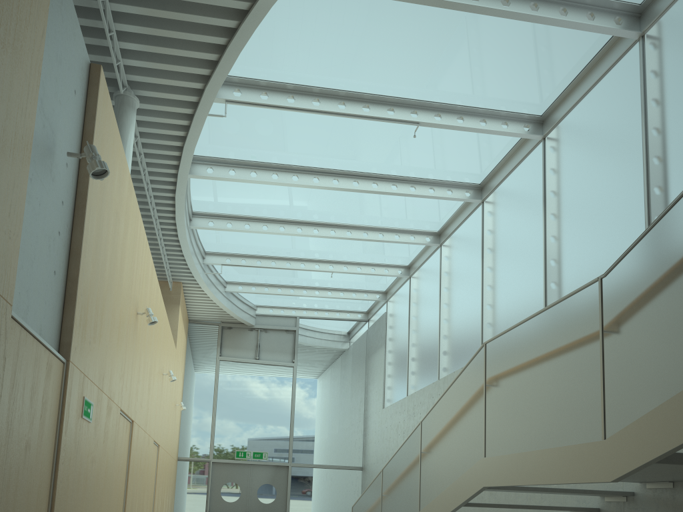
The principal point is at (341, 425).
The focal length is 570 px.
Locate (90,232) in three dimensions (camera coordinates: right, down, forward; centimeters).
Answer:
(-171, -132, 386)

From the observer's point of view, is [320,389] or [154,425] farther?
[320,389]

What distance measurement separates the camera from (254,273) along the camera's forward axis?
12.5 meters

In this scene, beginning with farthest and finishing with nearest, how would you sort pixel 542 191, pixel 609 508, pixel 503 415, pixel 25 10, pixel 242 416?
1. pixel 242 416
2. pixel 542 191
3. pixel 609 508
4. pixel 503 415
5. pixel 25 10

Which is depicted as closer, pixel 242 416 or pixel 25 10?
pixel 25 10

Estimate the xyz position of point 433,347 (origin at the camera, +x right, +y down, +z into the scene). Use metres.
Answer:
(1.72, -1.46, 10.53)

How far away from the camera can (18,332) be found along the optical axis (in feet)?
8.97

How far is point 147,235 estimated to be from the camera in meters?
9.27

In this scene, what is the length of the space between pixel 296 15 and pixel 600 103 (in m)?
3.34

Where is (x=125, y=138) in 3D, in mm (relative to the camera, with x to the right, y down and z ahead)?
(-2144, -2846, 5612)

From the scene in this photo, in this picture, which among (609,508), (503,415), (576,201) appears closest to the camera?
(503,415)

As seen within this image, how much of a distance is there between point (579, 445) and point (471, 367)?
1.81 meters

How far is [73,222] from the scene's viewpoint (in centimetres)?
369

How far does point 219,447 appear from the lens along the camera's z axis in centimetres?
1422

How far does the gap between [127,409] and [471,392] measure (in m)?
3.49

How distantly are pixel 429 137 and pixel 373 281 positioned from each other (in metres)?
5.59

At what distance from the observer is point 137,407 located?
6617 mm

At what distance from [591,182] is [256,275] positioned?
7.90 metres

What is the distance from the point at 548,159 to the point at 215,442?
32.5ft

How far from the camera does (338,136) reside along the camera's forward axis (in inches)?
293

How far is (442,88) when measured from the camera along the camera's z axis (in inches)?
258

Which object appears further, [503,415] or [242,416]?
[242,416]

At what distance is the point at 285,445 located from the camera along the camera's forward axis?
14591mm
